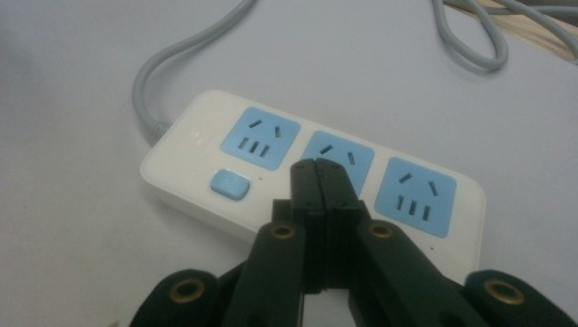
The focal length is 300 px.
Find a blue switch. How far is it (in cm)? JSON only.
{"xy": [229, 184], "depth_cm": 14.4}
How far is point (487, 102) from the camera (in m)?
0.215
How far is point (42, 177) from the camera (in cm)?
18.3
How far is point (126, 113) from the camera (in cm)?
21.0
